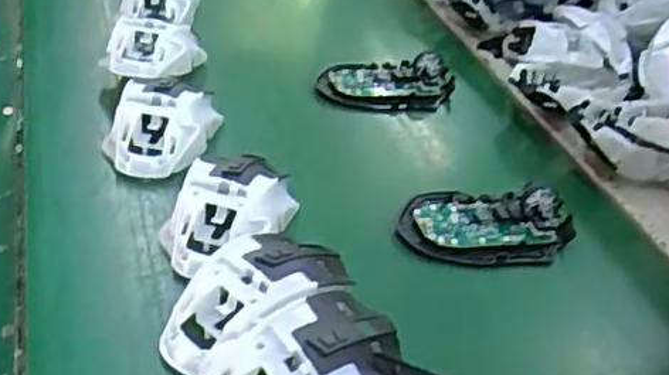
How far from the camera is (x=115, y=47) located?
0.630 meters

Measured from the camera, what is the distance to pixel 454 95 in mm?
689

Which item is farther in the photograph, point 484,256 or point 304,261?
point 484,256

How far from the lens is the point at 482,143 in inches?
26.19

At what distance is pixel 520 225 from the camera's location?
21.24 inches

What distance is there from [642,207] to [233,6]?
0.552 m

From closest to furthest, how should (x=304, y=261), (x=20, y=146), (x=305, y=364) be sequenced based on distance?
(x=305, y=364) → (x=304, y=261) → (x=20, y=146)

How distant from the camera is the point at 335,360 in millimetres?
384

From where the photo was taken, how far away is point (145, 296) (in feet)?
1.522

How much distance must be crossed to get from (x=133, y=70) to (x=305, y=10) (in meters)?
0.425

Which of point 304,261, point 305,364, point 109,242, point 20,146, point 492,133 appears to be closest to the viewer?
point 305,364

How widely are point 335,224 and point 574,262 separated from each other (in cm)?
15.7

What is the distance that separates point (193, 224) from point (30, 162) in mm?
151

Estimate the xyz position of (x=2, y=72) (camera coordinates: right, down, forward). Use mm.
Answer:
(-257, -89, 638)

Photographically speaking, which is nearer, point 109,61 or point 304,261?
point 304,261

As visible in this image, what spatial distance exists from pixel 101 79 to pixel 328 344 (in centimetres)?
34.9

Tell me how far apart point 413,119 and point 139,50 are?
0.222 meters

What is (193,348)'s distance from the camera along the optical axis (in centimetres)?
42.2

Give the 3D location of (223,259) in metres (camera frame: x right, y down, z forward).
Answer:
(-0.060, 0.039, 0.448)

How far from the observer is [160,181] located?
0.549 metres

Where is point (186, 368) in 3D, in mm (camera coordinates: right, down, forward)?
(-75, 92, 420)

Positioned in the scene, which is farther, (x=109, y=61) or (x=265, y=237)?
(x=109, y=61)

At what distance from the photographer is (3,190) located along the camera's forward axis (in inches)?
20.88
